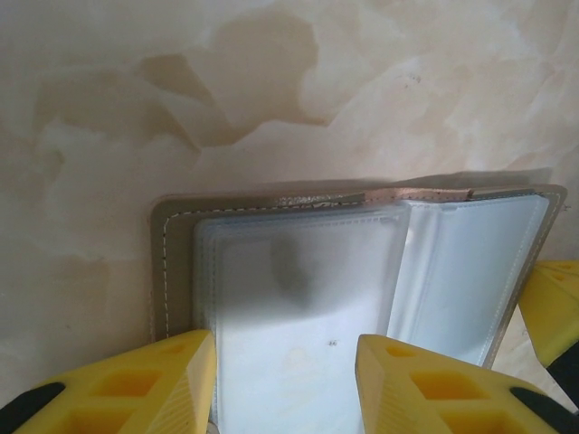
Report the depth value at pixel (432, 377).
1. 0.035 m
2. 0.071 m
2.
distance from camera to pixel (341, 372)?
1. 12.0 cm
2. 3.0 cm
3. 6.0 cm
1.
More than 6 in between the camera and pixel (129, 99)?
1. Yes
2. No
2.
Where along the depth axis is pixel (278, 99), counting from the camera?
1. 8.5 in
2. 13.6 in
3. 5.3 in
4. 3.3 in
4.
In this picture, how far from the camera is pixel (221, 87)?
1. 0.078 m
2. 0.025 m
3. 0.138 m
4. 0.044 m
1.
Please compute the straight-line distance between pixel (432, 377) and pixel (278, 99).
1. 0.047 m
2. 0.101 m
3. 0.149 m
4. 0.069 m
4.
